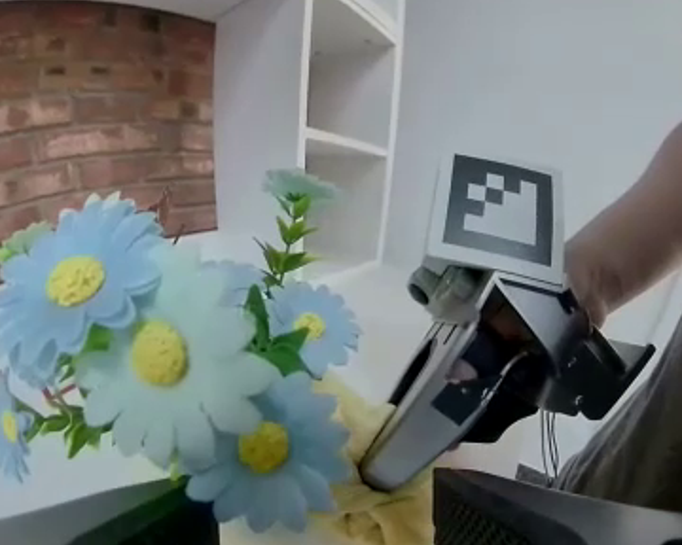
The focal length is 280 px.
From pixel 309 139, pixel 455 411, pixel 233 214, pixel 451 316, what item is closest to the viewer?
pixel 455 411

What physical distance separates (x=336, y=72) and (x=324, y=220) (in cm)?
36.6

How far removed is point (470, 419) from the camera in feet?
0.393

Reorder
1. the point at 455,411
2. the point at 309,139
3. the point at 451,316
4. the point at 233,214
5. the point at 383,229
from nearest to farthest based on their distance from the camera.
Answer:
1. the point at 455,411
2. the point at 451,316
3. the point at 309,139
4. the point at 233,214
5. the point at 383,229

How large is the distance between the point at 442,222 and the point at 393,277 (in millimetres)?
504

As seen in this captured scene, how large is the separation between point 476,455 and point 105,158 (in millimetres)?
697

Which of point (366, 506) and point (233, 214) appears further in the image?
point (233, 214)

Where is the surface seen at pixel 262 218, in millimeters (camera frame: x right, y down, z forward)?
(-135, -96, 493)

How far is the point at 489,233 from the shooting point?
126 millimetres

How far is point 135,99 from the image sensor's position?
0.450 m

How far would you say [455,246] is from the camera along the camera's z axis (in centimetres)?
12.7

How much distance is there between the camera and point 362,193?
0.681 meters

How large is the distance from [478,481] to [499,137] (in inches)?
36.39

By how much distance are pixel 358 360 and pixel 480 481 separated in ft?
0.835

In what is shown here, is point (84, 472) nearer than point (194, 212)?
Yes

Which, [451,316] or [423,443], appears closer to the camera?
[423,443]

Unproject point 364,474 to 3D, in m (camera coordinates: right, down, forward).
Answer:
(0.014, 0.110, 0.132)

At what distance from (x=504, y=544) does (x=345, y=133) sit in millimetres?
741

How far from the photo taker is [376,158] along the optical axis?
0.640m

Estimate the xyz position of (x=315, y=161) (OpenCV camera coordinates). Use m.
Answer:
(-0.064, -0.288, 0.737)

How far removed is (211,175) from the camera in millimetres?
627

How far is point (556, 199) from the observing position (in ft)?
0.412

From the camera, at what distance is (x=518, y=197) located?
5.09 inches
